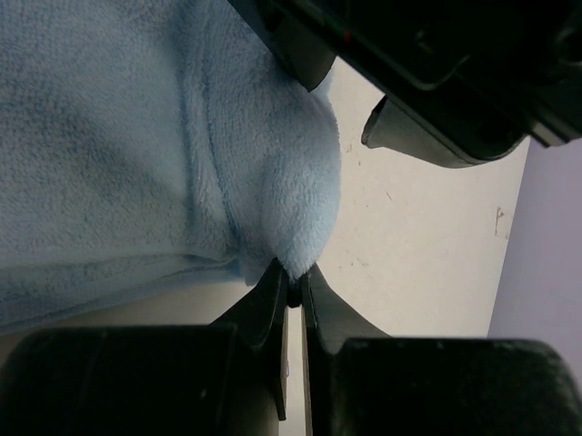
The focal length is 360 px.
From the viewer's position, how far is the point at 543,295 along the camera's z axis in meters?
0.575

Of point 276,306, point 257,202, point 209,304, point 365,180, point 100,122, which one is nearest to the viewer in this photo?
point 276,306

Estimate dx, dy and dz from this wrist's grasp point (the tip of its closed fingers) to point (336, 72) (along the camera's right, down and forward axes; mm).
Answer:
(24, -110, 66)

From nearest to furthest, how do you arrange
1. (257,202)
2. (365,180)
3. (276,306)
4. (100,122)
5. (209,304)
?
(276,306) → (100,122) → (257,202) → (209,304) → (365,180)

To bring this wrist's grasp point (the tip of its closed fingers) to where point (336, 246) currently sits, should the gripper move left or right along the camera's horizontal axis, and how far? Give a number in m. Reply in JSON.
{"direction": "right", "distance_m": 0.025}

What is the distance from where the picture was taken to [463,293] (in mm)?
436

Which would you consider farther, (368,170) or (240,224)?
(368,170)

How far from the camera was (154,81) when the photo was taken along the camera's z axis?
13.0cm

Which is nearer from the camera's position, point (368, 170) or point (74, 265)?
point (74, 265)

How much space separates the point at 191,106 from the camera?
137mm

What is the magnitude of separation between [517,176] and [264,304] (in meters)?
0.651

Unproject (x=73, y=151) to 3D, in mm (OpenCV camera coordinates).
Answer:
(-72, -23, 113)

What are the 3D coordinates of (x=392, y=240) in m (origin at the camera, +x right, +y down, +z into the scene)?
(0.075, 0.013, 0.287)

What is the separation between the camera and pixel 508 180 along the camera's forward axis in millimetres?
566

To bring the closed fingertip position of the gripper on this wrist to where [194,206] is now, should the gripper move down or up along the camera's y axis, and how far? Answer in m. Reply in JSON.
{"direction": "up", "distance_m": 0.025}

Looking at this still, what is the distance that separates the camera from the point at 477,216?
455 mm

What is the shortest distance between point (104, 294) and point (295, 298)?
0.236ft

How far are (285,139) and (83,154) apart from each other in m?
0.067

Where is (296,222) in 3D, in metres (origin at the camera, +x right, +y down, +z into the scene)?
(-0.001, 0.000, 0.129)

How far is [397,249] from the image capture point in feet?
0.969

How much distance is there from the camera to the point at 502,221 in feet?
1.812

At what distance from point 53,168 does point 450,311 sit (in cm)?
40.7

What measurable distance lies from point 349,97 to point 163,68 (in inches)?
5.05

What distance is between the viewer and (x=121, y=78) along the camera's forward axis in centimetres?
12.2

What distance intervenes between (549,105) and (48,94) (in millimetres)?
126

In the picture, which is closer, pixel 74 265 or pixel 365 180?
pixel 74 265

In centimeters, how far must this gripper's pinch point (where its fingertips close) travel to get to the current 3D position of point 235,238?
2.8
